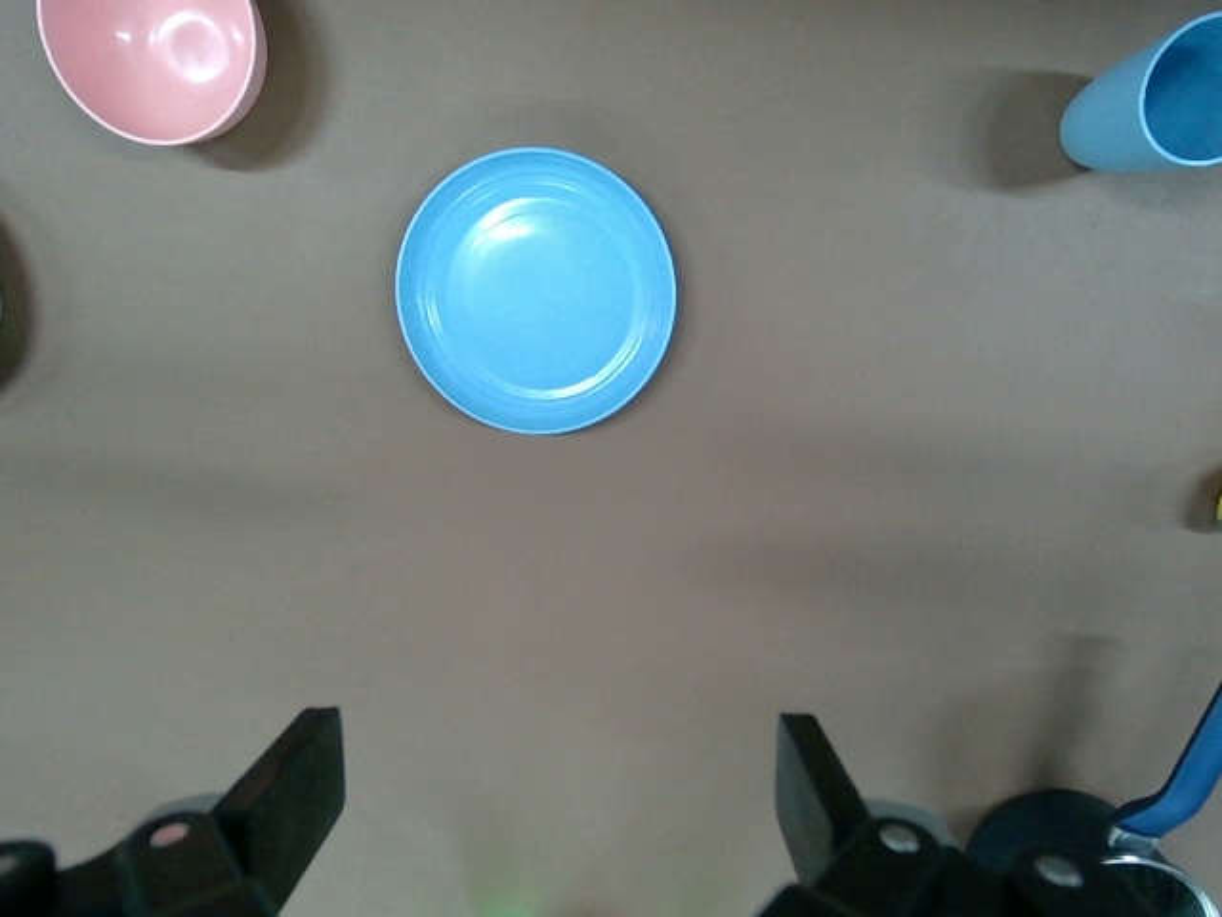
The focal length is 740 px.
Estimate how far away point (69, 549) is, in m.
0.61
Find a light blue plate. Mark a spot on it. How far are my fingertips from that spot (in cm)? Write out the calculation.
Where the fingertips would meet: at (567, 730), depth: about 16.4 cm
Light blue plate: at (537, 291), depth: about 54.0 cm
Ahead = object depth - fingertip depth = 54.0 - 16.4 = 37.6 cm
Right of the fingertips: about -4.6 cm
Down from the fingertips: about -18.4 cm
Distance = sqrt(ahead^2 + right^2 + down^2) = sqrt(37.6^2 + (-4.6)^2 + (-18.4)^2) = 42.1 cm
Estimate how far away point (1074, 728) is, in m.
0.63
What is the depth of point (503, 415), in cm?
55.2
